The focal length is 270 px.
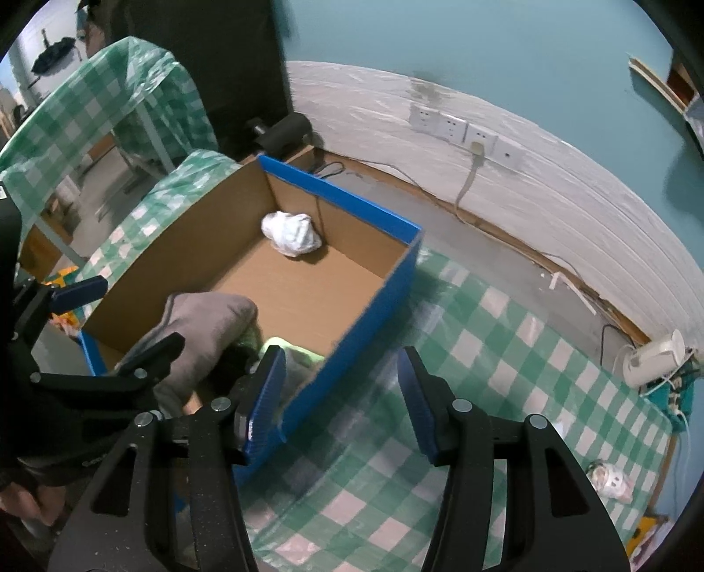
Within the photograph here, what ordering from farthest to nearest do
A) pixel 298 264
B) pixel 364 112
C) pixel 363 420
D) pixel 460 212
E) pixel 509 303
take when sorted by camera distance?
pixel 460 212 → pixel 364 112 → pixel 298 264 → pixel 509 303 → pixel 363 420

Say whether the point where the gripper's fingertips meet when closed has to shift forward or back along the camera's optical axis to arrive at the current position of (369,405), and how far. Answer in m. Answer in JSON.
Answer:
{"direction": "forward", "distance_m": 0.113}

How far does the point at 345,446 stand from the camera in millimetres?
226

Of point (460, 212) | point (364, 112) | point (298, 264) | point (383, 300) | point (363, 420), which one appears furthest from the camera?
point (460, 212)

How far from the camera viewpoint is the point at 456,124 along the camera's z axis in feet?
1.984

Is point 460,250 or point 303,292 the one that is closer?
point 303,292

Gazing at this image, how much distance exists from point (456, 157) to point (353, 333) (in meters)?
0.726

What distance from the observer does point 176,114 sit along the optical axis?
1.499ft

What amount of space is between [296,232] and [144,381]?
0.239 m

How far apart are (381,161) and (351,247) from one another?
2.320 ft

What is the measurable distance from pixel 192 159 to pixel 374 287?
18.67 inches

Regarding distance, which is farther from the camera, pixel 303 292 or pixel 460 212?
pixel 460 212

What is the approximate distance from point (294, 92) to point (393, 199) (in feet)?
1.854

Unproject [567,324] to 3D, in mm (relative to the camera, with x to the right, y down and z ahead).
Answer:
(720, 126, 633)

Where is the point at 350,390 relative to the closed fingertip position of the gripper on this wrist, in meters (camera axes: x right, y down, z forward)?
(0.009, 0.069, 0.129)

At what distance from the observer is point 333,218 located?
295 millimetres

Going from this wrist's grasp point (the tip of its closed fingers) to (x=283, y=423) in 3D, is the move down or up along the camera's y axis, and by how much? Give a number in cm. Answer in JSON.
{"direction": "down", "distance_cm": 5.7}

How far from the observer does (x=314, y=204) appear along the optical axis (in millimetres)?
298

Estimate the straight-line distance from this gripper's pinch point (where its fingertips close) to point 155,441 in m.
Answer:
0.092

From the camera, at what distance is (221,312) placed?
0.260 metres

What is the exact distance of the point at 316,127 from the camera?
3.052 feet

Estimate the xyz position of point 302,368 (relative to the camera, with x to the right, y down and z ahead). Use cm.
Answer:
(-3.3, 7.3, 23.1)

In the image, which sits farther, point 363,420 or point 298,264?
point 298,264

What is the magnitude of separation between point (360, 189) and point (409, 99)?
378 mm

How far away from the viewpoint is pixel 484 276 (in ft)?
2.424

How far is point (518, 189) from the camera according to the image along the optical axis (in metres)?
0.623

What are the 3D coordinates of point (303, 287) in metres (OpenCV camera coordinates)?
(-0.044, 0.004, 0.328)
